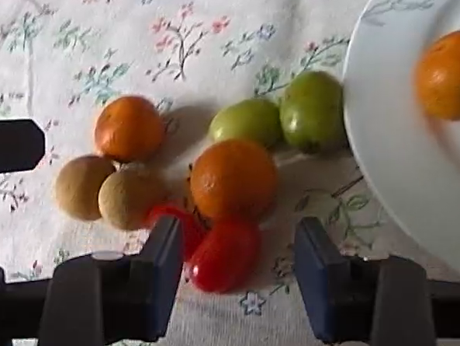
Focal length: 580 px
Prompt: To pan the camera from the brown fruit at [78, 183] toward the red tomato at [230, 250], which way should it turn, left or right?
[1] right [2] left
Response: [1] right

Prompt: If the picture were reflected across its vertical centre line, is the brown fruit at [78, 183] then to the left or right of the red tomato at [230, 250]?
[1] left [2] right
Response: [2] right

